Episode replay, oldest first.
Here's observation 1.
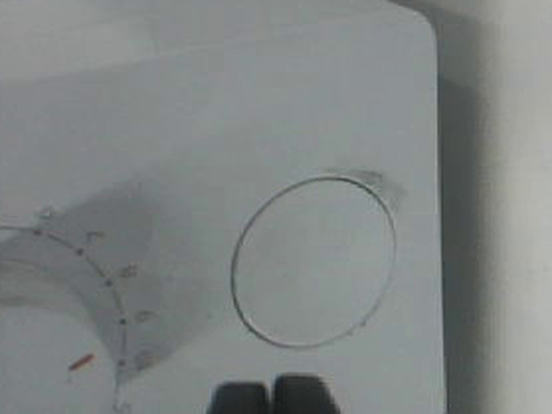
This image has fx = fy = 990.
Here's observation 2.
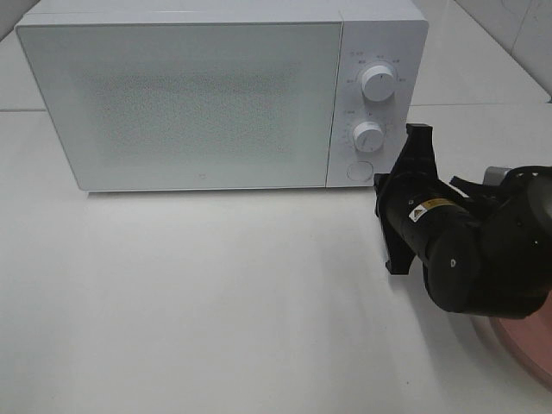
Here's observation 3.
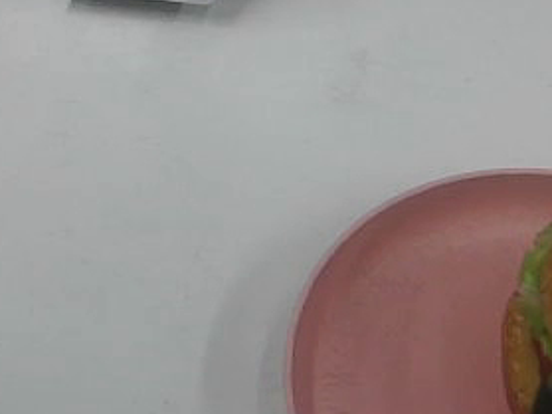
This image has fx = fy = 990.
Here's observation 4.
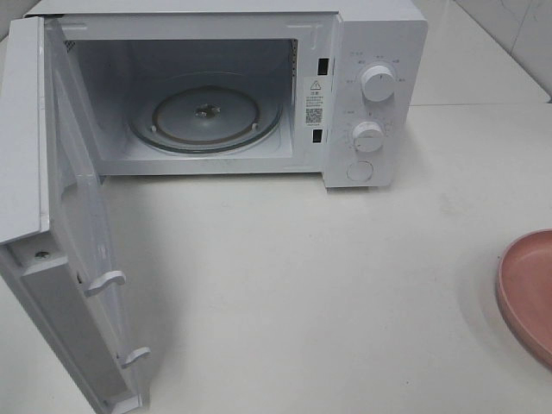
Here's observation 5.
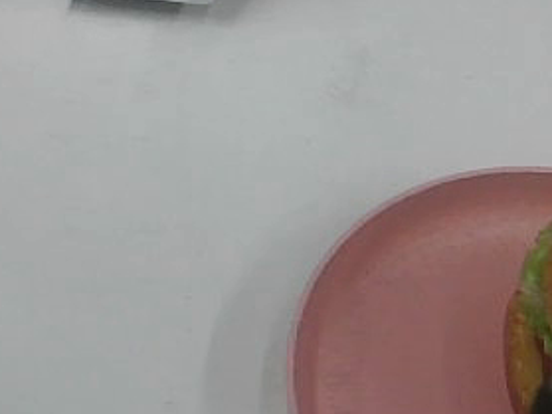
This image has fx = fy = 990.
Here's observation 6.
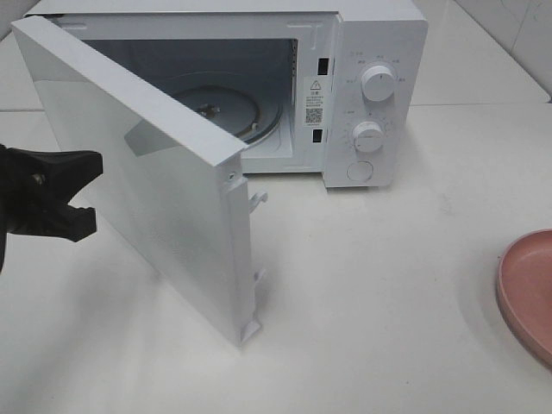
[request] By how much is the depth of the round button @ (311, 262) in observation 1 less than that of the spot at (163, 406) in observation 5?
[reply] 0.198 metres
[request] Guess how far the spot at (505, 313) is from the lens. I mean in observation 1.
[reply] 0.213 metres
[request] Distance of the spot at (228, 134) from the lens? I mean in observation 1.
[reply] 0.172 metres
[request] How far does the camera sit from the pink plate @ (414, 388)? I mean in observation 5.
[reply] 0.383 metres
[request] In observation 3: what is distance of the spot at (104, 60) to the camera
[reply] 0.514 metres
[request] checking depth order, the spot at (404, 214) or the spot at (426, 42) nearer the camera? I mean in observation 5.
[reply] the spot at (404, 214)
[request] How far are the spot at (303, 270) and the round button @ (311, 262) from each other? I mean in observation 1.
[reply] 0.002 metres
